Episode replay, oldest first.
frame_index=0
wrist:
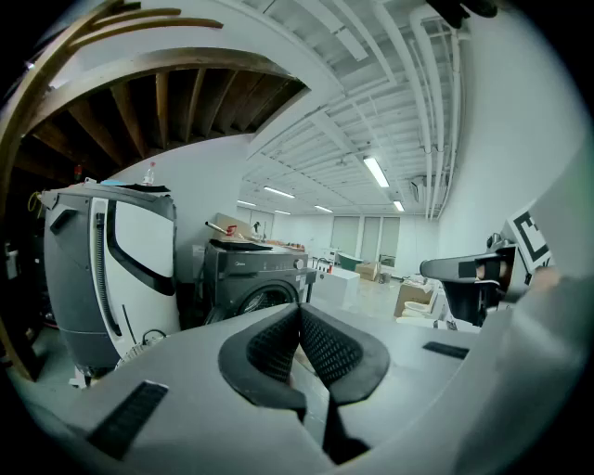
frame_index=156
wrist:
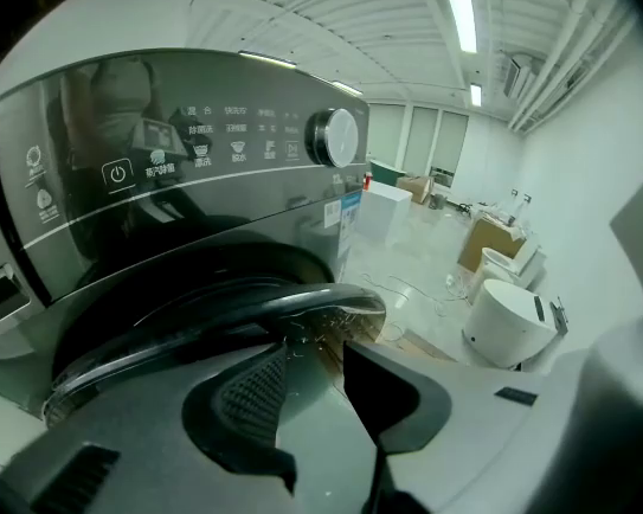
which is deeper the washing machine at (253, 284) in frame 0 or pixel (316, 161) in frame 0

pixel (316, 161) in frame 0

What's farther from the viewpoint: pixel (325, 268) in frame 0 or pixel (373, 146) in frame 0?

pixel (325, 268) in frame 0

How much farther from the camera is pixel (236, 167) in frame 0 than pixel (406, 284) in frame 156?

0.29 m

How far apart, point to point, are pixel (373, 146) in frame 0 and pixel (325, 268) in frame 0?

2.64 m

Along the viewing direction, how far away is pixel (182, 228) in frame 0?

1.54 m

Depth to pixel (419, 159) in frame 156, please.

4.96 m

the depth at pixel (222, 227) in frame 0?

1.78 m

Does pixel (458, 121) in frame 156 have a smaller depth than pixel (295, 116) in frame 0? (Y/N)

N

